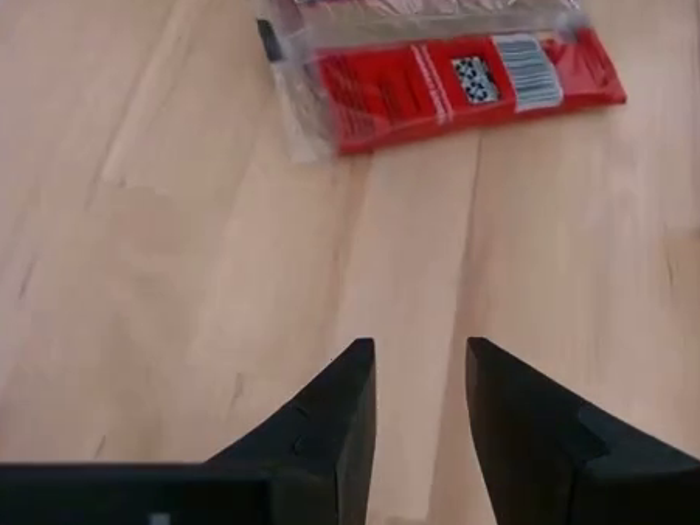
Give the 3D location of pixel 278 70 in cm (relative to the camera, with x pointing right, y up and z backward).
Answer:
(-2.8, 7.5, -19.8)

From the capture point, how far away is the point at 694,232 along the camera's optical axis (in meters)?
0.24

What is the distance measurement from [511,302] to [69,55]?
0.19 m

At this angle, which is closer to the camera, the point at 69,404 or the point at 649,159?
the point at 69,404

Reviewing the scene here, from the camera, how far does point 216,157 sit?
0.19 meters

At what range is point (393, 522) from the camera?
0.534ft

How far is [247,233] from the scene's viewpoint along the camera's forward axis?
0.18 meters

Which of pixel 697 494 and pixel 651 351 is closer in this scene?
pixel 697 494

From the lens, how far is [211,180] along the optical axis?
0.18 metres

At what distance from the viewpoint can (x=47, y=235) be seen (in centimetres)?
16.5

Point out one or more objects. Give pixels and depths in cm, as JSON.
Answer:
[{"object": "little", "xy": [421, 93], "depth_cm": 20.6}, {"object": "bag", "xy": [444, 66], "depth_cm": 21.4}]

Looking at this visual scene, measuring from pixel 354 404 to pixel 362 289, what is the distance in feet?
0.38

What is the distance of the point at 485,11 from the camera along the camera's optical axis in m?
0.24

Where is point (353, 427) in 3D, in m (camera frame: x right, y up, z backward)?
(0.001, -0.022, -0.067)

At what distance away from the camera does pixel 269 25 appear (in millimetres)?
200

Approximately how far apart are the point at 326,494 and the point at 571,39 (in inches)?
10.12

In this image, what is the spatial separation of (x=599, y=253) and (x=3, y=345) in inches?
8.95

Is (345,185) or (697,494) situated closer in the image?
(697,494)
